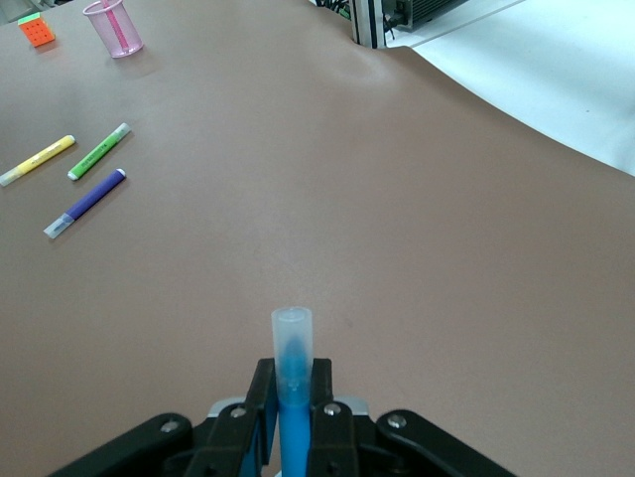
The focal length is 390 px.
Estimate how far from the lens the blue marker at [293, 382] is. (in mm) No need to be exact. -> about 145 millimeters
Of the two, the spot at [417, 325] and the spot at [593, 107], which one is farther back? -> the spot at [593, 107]
What depth would a depth sensor at the camera report for the spot at [431, 57]? (in mm) No need to be exact. -> about 622 millimeters
